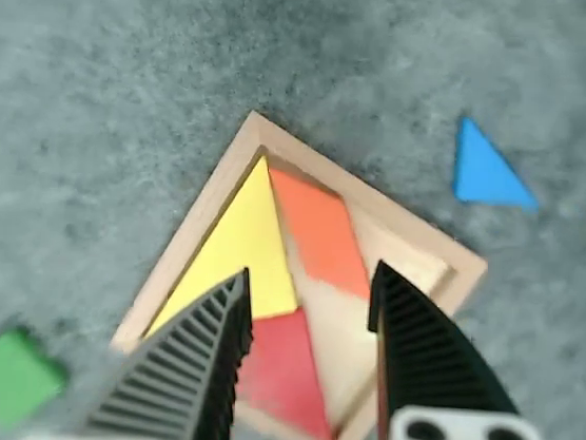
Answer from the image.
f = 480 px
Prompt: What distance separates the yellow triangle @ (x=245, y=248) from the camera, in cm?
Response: It's roughly 19.4 cm from the lens.

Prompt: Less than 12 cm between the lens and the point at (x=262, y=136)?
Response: no

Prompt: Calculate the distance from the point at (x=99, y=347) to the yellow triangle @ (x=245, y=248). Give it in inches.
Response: It comes to 3.2 in.

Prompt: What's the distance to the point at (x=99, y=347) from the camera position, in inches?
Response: Looks like 8.4 in.

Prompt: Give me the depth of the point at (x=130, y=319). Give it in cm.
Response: 20.2 cm or so.

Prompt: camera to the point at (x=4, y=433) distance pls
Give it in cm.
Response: Maybe 22.3 cm.

